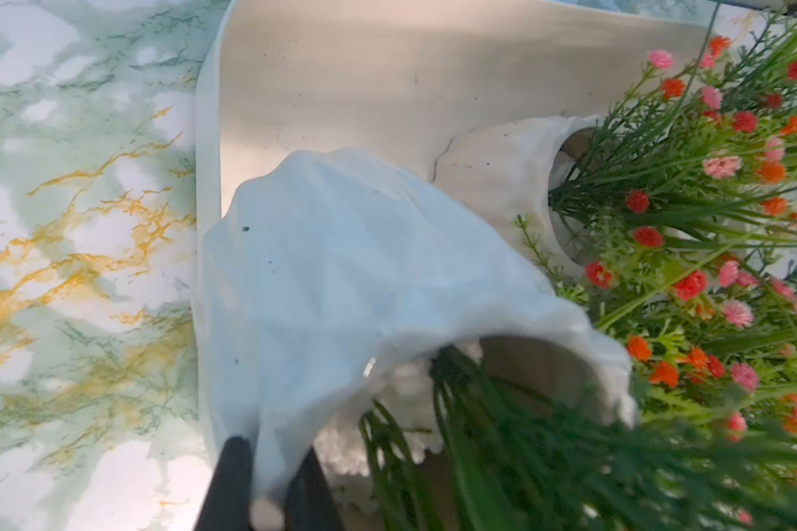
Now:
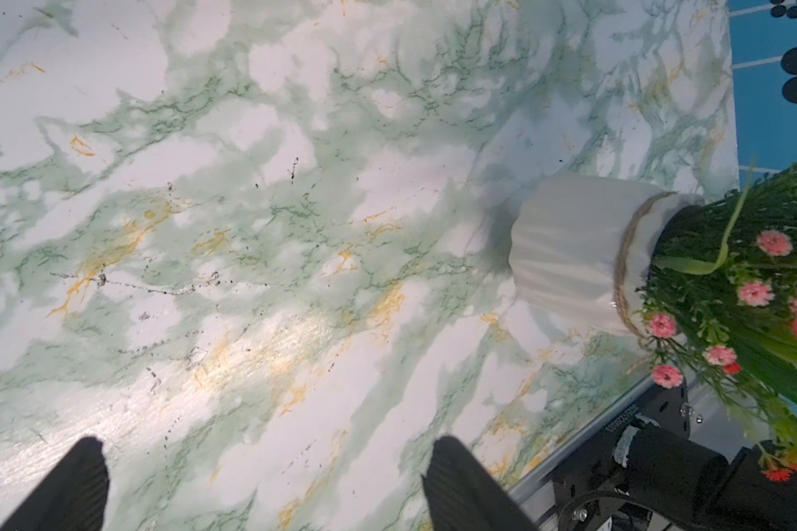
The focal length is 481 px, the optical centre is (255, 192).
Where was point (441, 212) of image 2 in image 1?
out of view
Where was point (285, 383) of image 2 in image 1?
out of view
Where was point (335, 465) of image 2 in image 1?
out of view
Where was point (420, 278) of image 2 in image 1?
out of view
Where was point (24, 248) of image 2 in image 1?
out of view
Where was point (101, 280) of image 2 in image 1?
out of view
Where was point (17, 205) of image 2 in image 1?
out of view
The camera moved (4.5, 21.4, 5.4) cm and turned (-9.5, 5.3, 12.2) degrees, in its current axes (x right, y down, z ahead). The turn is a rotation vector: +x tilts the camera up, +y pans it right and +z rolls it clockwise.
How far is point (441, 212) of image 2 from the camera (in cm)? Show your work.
Match in image 1: out of view, so can't triangulate
Estimated depth ≈ 34.2 cm
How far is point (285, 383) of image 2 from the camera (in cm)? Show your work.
Match in image 1: out of view, so can't triangulate
Estimated depth ≈ 29.0 cm
